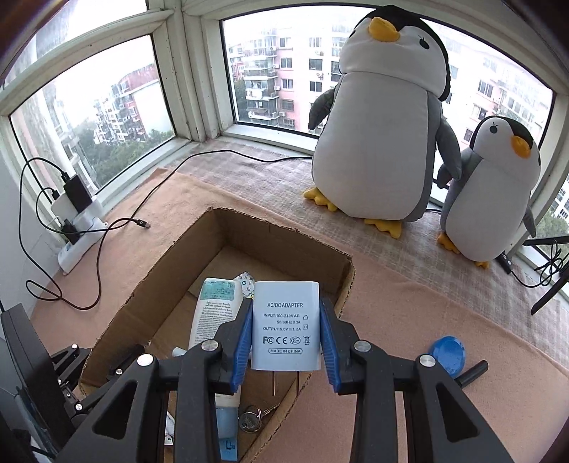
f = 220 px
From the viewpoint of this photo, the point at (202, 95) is 39.5 centimeters away.
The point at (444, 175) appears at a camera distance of 22.4 centimeters.
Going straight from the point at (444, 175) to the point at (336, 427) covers 31.7 centimeters.
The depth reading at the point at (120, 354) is 16.2 centimeters.
